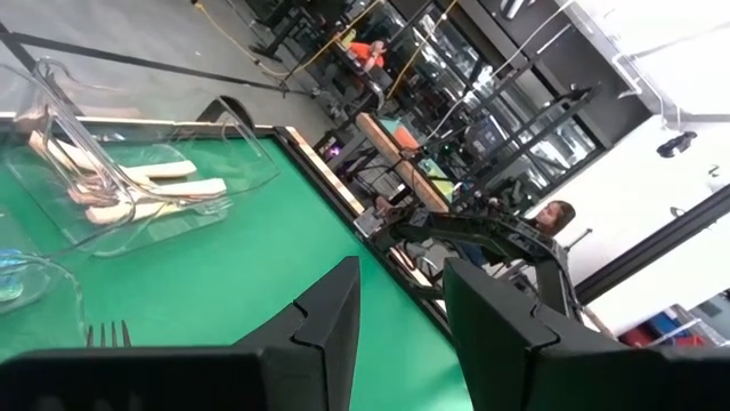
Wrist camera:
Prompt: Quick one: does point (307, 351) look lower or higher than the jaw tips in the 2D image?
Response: Lower.

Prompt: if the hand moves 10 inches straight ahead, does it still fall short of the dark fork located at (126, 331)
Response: No.

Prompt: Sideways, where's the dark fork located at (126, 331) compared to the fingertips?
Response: 22.6 centimeters to the left.

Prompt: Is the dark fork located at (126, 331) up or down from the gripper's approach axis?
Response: Down.

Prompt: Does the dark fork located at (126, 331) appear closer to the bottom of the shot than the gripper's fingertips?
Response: Yes.

